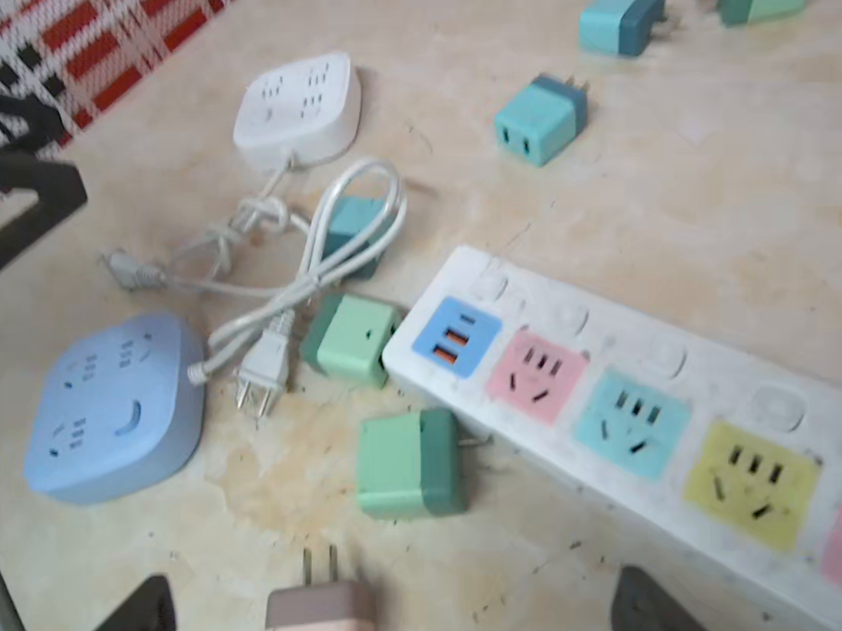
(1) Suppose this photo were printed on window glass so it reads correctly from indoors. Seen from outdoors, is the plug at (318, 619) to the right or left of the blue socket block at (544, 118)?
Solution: right
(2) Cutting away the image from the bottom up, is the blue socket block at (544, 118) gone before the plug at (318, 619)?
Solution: no
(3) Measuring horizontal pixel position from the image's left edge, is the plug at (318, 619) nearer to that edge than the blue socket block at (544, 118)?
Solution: yes
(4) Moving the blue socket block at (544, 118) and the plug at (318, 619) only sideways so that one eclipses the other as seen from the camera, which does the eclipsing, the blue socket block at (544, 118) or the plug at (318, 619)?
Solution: the plug
